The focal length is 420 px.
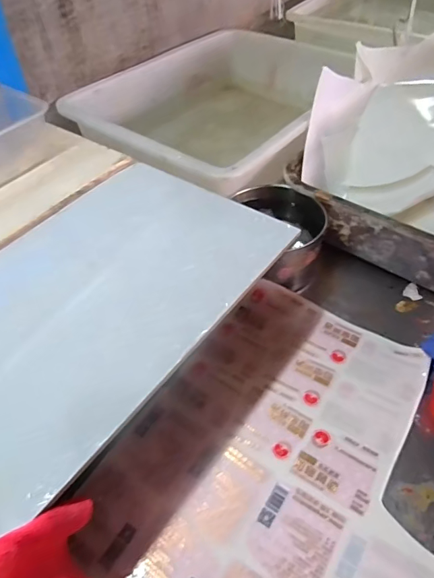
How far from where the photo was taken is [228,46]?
0.880m

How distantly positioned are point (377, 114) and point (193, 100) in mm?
367

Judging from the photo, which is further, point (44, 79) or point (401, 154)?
point (44, 79)

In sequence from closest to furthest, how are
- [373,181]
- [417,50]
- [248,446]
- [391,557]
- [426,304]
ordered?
[391,557] → [248,446] → [426,304] → [373,181] → [417,50]

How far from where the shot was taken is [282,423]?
440 millimetres

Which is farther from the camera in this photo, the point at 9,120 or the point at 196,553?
the point at 9,120

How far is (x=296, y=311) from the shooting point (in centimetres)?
53.4

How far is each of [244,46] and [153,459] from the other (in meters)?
0.816

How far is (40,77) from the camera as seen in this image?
639mm

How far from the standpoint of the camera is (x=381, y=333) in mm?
517

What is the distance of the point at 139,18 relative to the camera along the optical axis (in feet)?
2.406

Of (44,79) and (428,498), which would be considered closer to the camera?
(428,498)

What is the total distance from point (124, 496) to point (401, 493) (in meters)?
0.258

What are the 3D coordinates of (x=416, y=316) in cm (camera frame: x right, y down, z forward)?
(24.9, 3.5, 52.8)

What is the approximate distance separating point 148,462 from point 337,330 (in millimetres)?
268

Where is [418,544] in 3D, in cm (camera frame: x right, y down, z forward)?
(17.0, 21.6, 35.8)

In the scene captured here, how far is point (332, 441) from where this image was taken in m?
0.425

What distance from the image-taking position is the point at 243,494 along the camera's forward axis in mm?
399

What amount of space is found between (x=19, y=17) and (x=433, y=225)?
622mm

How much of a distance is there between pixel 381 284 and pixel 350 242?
71mm

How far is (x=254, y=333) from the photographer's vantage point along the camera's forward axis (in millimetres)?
514

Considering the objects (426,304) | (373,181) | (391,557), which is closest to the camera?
(391,557)

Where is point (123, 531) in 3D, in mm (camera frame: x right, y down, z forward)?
(-84, 219, 383)
